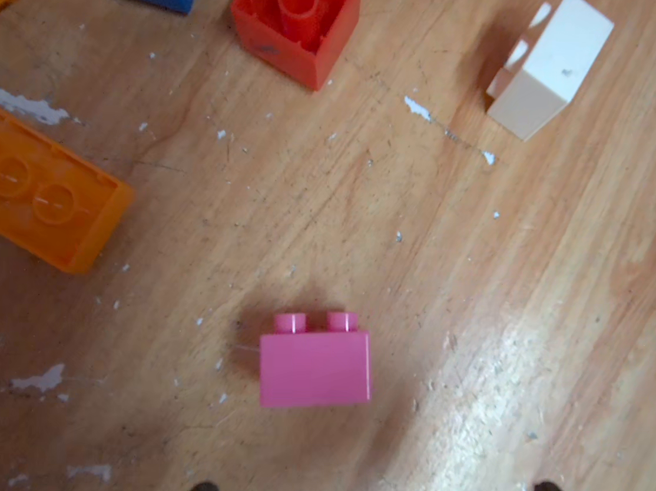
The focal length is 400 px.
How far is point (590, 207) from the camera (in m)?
0.162
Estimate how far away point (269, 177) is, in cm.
14.7
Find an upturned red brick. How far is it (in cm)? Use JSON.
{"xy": [298, 12], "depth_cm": 14.0}
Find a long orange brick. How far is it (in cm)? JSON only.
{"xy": [6, 176], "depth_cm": 12.6}
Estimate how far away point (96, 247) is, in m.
0.132
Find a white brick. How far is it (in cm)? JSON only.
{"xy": [548, 64], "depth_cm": 13.0}
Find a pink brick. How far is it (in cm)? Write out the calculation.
Location: (315, 367)
Edge pixels: (259, 360), (370, 357)
Apparent size = √((370 - 259)² + (360 - 357)²) = 111 px
Physical size ≈ 3.2 cm
Depth = focal length · physical size / apparent size = 400 · 3.2 / 111 = 11.5 cm
